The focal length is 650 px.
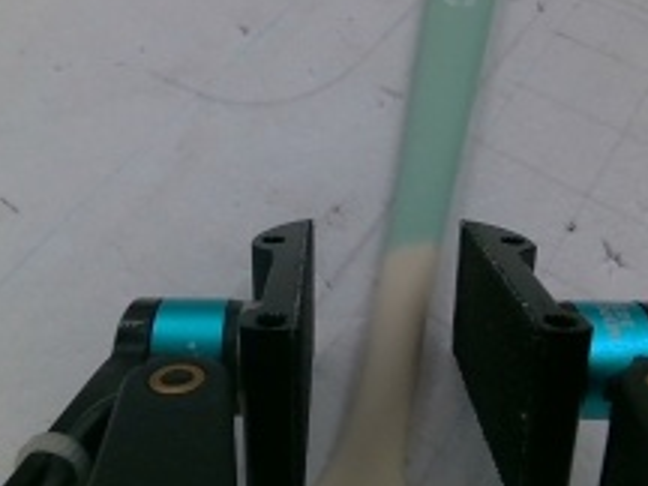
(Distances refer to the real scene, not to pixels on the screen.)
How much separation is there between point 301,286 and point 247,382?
1.4cm

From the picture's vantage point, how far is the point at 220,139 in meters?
0.136

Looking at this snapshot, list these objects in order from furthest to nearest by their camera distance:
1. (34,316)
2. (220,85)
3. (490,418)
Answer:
(220,85) > (34,316) > (490,418)

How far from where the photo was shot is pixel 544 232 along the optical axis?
12.4cm

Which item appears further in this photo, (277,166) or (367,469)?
(277,166)

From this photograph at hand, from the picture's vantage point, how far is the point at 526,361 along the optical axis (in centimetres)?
7.2

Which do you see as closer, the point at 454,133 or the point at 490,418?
the point at 490,418

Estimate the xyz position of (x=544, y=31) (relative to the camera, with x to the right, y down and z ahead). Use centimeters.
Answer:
(5.1, -4.9, 15.2)

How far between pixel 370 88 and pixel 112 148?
5.6 cm

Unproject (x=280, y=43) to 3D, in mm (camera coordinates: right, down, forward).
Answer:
(-10, -46, 150)

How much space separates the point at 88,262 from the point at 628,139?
0.364ft

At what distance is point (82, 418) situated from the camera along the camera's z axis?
7.3 cm

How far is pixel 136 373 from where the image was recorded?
70 millimetres

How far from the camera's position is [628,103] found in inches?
5.51

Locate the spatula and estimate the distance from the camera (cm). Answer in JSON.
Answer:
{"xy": [430, 169], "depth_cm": 12.8}

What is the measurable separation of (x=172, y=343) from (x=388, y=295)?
0.155 ft

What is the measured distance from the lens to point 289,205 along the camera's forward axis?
0.127m

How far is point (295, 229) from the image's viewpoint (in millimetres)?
96
